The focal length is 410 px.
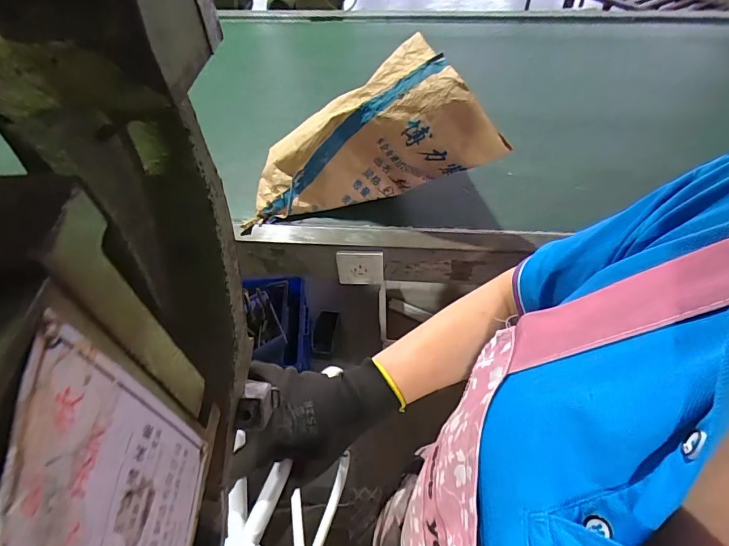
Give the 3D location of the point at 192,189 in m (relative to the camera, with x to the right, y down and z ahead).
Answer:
(-0.068, -0.033, 0.165)

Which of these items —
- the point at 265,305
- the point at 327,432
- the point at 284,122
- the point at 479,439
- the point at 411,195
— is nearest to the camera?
the point at 479,439

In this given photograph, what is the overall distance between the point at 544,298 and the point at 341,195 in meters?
0.565

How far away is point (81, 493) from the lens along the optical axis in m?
0.098

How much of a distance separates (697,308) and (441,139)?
0.587m

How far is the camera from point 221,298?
0.629 feet

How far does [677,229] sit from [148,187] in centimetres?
26.6

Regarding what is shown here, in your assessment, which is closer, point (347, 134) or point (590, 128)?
point (347, 134)

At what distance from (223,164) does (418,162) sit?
2.560ft

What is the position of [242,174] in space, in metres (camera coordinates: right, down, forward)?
(-0.402, -0.323, 1.366)

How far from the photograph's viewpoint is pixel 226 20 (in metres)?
1.244

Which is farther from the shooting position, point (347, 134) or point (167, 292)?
point (347, 134)

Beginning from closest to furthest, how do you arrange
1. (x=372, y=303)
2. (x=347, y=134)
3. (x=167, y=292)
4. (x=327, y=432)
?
(x=167, y=292) < (x=327, y=432) < (x=347, y=134) < (x=372, y=303)

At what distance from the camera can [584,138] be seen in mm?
1245

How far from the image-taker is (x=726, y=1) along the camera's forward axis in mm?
2017

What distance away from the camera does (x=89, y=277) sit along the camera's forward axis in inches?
4.06

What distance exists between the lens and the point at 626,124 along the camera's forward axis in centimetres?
123.6

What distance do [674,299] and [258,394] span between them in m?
0.215

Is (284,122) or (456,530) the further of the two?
(284,122)

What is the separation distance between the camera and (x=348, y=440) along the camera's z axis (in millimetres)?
379

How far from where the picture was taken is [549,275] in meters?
0.338

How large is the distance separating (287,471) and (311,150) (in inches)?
23.36

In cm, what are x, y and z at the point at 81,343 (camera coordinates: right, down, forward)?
(-6.8, 1.7, 10.0)
